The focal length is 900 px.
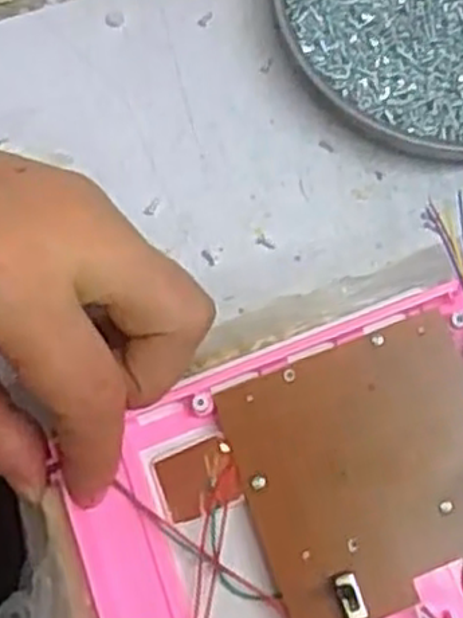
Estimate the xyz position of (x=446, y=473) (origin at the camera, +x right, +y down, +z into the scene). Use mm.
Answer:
(62, 47, 262)

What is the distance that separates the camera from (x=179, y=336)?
25.0 centimetres

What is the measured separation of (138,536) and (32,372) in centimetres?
6.7

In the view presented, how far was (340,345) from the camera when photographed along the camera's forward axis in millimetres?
273

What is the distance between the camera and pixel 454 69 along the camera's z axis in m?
0.309

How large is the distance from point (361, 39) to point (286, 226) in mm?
73

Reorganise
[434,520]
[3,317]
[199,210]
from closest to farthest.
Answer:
[3,317]
[434,520]
[199,210]

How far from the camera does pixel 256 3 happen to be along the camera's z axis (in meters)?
0.338

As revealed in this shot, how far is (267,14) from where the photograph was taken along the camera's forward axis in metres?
0.337

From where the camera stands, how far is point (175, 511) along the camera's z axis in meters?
0.278

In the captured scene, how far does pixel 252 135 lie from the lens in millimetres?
329

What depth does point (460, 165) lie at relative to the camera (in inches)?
12.45

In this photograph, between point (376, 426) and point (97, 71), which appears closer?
point (376, 426)

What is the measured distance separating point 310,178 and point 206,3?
8.3 centimetres

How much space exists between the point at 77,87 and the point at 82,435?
0.479ft

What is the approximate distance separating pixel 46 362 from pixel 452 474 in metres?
0.119

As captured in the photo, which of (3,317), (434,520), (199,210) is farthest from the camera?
(199,210)

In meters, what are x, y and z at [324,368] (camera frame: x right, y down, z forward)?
(0.028, 0.018, 0.273)

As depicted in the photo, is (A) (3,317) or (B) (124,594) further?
(B) (124,594)

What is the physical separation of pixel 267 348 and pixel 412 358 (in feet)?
0.143

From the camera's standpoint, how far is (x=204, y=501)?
0.897 feet

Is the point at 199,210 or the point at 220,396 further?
the point at 199,210

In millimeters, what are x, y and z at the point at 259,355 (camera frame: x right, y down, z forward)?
(9, 14, 273)
